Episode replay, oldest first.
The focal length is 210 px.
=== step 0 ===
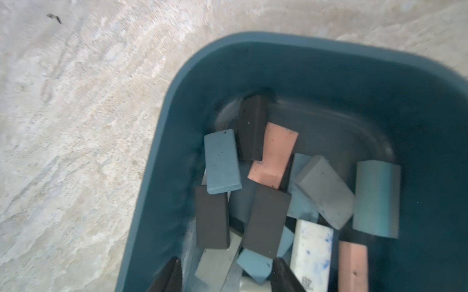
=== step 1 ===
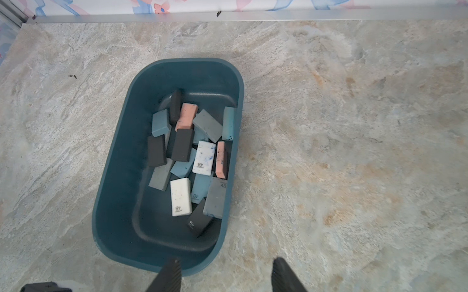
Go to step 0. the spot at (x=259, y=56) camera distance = 5 inches
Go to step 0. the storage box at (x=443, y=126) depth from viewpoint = 4 inches
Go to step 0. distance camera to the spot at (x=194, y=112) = 6 inches
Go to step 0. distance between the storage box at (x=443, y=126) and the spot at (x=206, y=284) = 7 inches
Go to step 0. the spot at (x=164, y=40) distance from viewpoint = 8 inches
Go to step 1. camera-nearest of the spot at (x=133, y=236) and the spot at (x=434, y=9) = the spot at (x=133, y=236)
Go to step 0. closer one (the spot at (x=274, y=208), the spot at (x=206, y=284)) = the spot at (x=274, y=208)
